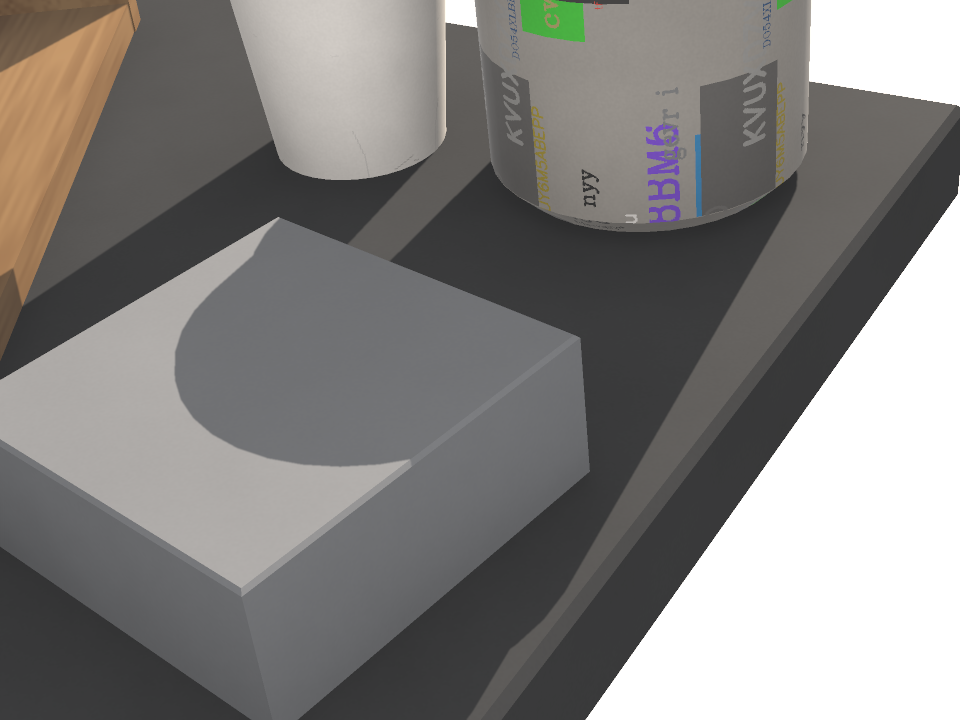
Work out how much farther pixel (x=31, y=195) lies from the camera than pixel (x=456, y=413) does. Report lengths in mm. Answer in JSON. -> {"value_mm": 134}
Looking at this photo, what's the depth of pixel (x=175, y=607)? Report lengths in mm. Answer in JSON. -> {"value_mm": 259}
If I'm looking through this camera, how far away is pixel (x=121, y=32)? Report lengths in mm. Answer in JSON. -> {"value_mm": 499}
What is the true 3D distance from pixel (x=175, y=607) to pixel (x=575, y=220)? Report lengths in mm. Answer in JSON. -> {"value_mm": 161}
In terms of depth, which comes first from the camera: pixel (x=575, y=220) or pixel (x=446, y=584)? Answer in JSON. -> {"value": "pixel (x=446, y=584)"}
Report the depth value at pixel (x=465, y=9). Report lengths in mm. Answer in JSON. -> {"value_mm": 2746}
